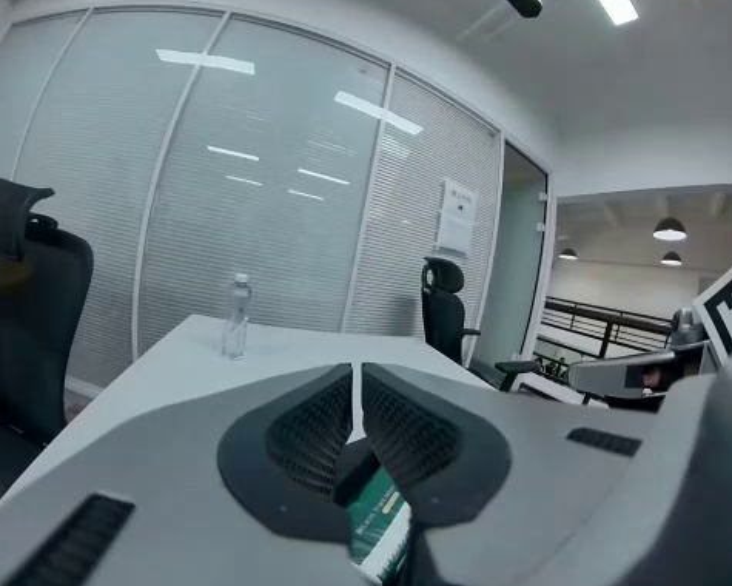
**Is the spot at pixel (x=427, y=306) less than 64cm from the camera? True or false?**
False.

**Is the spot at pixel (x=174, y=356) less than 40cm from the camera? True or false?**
False.

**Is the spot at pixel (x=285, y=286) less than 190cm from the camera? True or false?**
True.

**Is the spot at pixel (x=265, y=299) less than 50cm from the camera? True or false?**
False.

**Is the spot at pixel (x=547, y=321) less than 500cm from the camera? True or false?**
True.

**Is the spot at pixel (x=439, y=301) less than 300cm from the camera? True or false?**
True.

